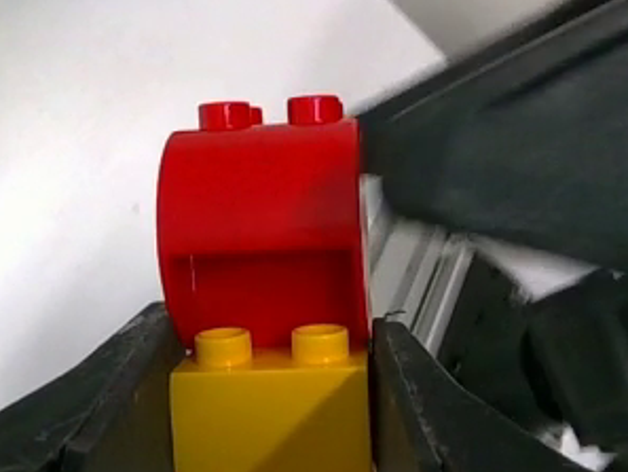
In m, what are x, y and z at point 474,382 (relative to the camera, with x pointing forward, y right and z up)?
(0.477, 0.092, -0.084)

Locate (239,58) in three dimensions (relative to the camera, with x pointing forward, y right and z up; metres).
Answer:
(0.510, -0.046, 0.109)

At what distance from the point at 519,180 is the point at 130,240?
0.337 meters

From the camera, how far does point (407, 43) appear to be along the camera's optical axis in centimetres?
62.5

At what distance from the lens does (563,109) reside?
0.315 ft

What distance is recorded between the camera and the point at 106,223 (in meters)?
0.409

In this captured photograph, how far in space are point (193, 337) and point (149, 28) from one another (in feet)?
1.218

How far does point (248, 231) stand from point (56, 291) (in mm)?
272

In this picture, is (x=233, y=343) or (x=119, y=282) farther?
(x=119, y=282)

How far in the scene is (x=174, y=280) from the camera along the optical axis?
0.136m

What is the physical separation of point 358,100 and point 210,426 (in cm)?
45.3

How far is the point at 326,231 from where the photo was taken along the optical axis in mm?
129

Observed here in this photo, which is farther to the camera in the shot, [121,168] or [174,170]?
[121,168]

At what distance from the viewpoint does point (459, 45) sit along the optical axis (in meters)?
0.691

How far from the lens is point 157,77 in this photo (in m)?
0.466

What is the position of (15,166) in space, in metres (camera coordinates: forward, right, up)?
(0.391, -0.141, 0.033)

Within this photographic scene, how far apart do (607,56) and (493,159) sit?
0.017 metres

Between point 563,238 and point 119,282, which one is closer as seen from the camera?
point 563,238

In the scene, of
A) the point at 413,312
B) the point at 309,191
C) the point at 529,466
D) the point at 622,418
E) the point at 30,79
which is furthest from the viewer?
the point at 413,312

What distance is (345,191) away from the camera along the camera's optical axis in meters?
0.128

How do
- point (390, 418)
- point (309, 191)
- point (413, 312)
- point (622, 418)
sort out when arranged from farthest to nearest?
point (413, 312) > point (622, 418) > point (309, 191) > point (390, 418)

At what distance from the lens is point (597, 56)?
9.5 cm

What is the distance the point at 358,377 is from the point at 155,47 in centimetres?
38.2
